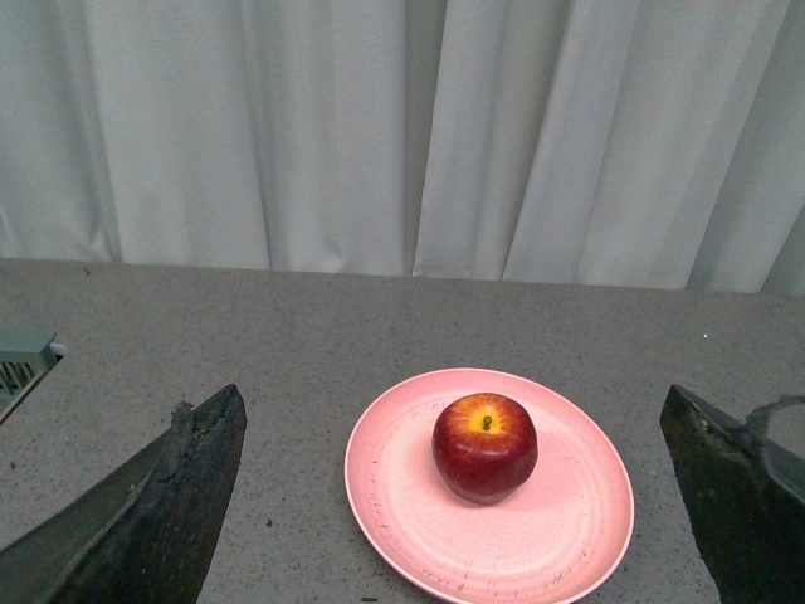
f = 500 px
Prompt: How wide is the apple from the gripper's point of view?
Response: 7.8 cm.

